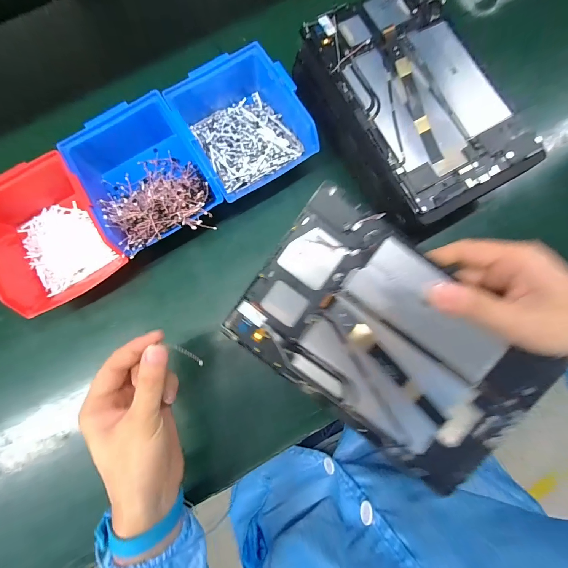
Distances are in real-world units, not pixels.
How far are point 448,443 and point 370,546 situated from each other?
0.399 feet

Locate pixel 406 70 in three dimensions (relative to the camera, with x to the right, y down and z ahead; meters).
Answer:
(0.125, -0.218, 0.309)

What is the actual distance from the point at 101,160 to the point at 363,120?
0.302 meters

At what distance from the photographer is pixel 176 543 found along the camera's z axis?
25.7 cm

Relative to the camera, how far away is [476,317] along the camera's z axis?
0.758 ft

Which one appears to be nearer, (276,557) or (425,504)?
(425,504)

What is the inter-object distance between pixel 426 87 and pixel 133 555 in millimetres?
499

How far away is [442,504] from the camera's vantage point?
0.300 m

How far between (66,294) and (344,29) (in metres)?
0.417

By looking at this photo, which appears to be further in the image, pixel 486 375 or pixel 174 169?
pixel 174 169

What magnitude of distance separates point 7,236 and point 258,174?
291 millimetres

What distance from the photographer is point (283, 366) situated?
25.6 cm

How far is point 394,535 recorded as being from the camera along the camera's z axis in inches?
10.43

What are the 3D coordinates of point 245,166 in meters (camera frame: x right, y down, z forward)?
(-0.047, -0.142, 0.365)

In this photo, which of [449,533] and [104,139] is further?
[104,139]

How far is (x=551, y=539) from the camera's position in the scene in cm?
23.5

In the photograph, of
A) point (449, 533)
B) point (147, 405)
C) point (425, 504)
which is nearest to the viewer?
point (147, 405)

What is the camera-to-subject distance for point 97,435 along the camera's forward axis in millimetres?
230

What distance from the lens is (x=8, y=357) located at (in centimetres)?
45.4

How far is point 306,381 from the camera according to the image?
0.257 metres

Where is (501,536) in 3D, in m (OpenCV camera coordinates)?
(0.181, 0.210, 0.252)

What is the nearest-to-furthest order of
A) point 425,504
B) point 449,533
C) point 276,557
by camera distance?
point 449,533 < point 425,504 < point 276,557

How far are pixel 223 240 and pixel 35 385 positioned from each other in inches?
14.95
